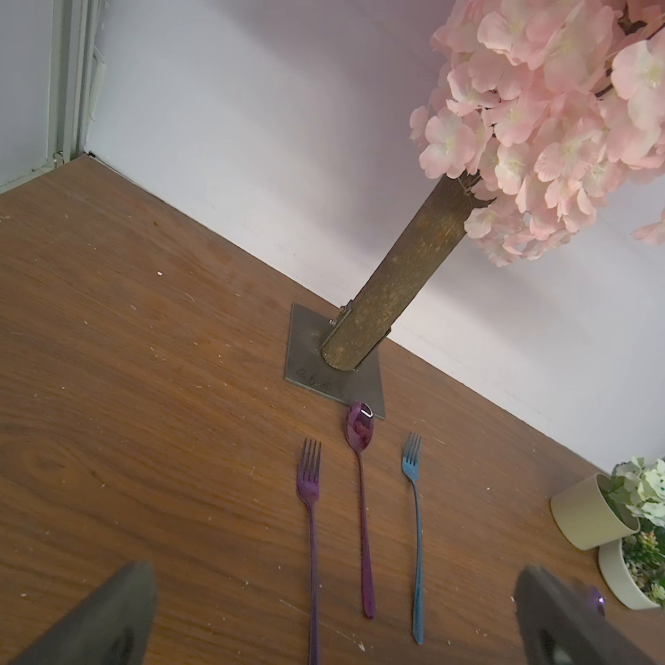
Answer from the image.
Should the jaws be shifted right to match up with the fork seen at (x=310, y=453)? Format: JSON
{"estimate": false}

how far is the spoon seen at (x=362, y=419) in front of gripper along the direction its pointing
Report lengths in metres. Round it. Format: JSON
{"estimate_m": 0.32}

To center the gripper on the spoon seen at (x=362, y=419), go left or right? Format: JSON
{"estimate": "right"}

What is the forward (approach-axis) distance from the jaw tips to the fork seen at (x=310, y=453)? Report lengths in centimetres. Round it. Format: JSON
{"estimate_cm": 26}

